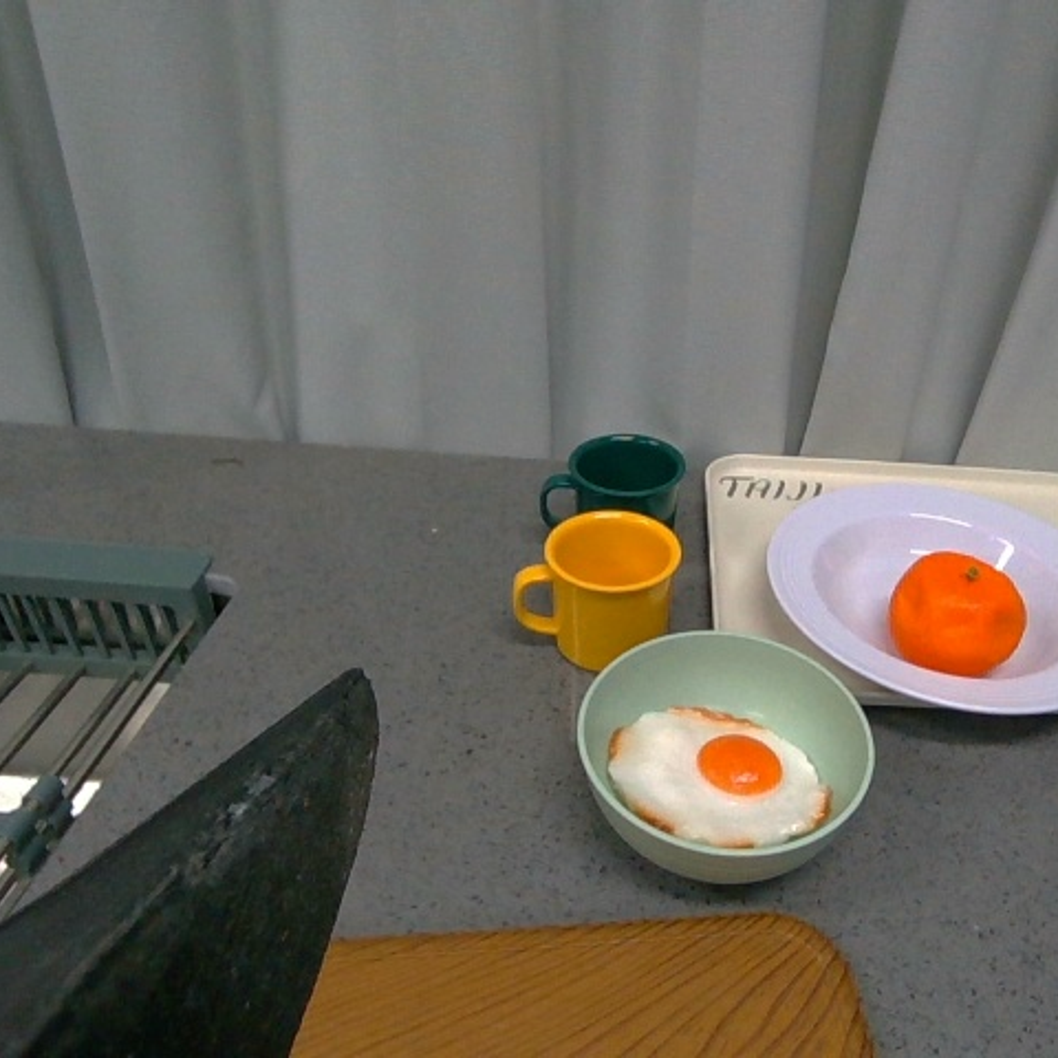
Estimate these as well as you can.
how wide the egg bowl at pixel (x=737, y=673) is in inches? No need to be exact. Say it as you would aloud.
five inches
